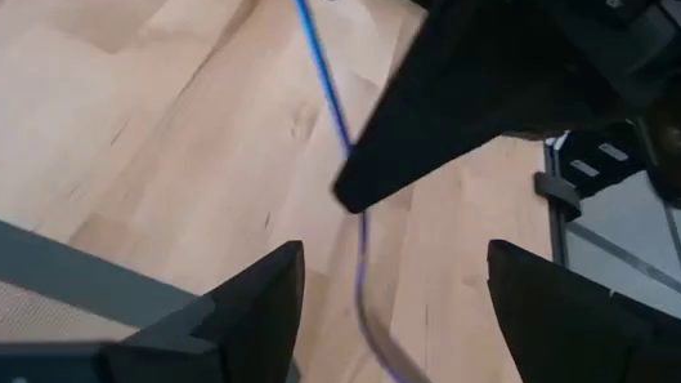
Please tell me the depth of the spot at (231, 136) as seen from the camera.

28.4cm.

Please tell me the depth of the spot at (340, 53) as seen from the camera.

37.2cm.

Please tell me the depth of the spot at (140, 253) as seen from the camera.

22.6cm.

Please tell me the depth of the spot at (402, 246) as seen from the camera.

29.9cm.

Please tell me the depth of the spot at (439, 115) as seen from the camera.

11.1cm.

Please tell me the depth of the spot at (138, 240) as seen from the camera.

22.9cm.

depth of the spot at (27, 85)

24.4cm.

